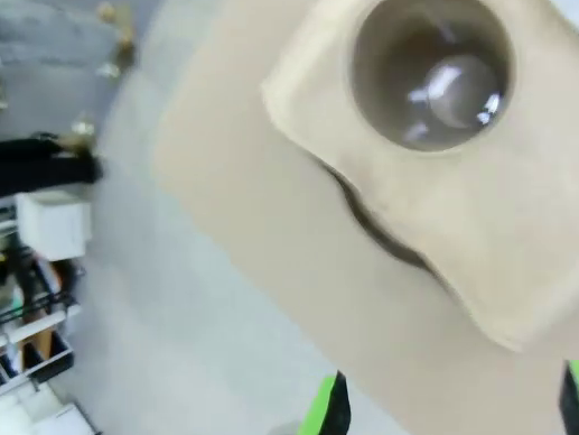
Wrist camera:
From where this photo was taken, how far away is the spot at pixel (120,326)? About 1893 millimeters.
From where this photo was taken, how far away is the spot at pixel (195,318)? About 1596 millimeters.
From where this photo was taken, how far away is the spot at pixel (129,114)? About 1660 millimeters.
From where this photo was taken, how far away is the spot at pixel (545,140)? About 282 millimeters.
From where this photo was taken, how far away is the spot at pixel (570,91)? About 262 millimeters.
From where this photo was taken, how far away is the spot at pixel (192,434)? About 1815 millimeters.
